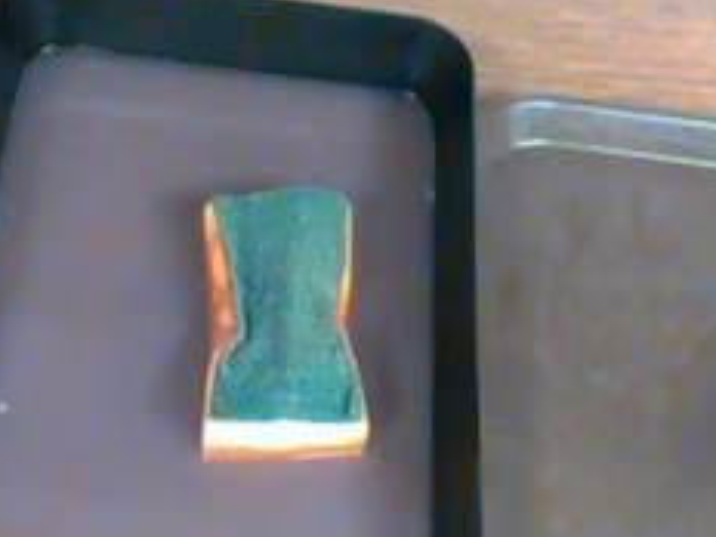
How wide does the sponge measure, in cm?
4.6 centimeters

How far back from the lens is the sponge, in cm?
32.9 centimeters

